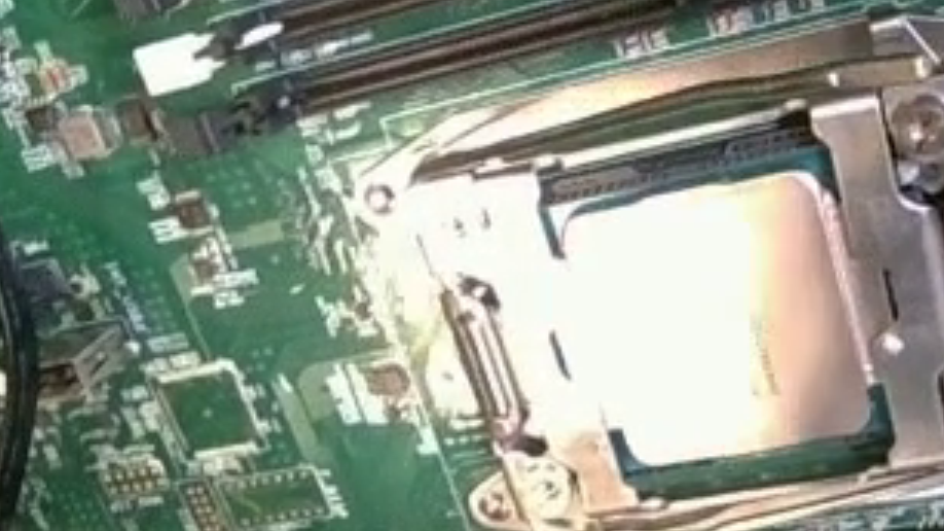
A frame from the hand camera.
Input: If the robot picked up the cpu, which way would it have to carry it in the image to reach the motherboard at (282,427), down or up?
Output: down
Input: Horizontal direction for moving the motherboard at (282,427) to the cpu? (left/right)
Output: right
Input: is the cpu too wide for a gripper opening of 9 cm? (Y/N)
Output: N
